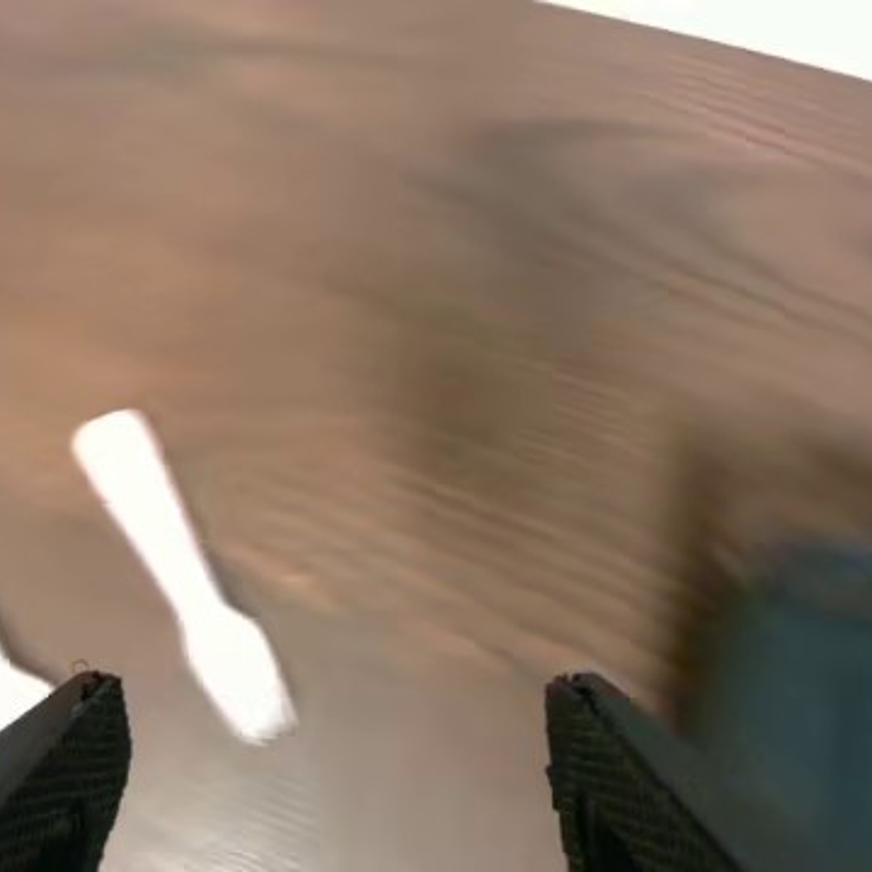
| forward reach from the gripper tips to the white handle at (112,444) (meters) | 0.260 |
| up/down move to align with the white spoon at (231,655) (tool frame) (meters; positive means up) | -0.162 |
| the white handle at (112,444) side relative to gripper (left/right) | left |
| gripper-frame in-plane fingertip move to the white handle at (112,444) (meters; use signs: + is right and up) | [-0.100, -0.093] |
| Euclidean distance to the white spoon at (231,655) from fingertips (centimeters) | 25.6 |
